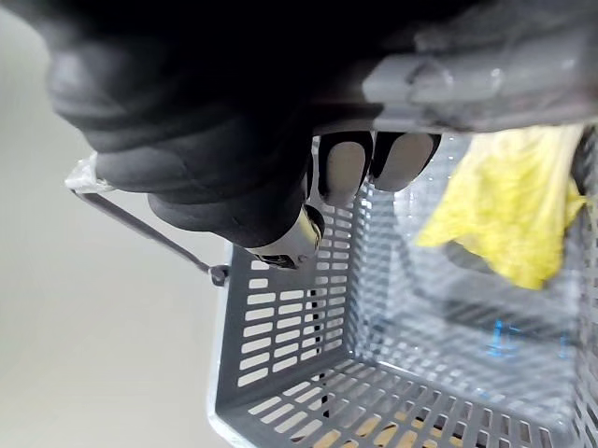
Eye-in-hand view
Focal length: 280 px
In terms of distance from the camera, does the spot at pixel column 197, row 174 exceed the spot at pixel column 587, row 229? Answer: no
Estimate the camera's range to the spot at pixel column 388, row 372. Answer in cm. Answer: 28.3
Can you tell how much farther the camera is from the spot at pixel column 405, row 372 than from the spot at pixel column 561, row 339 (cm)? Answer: 5.9
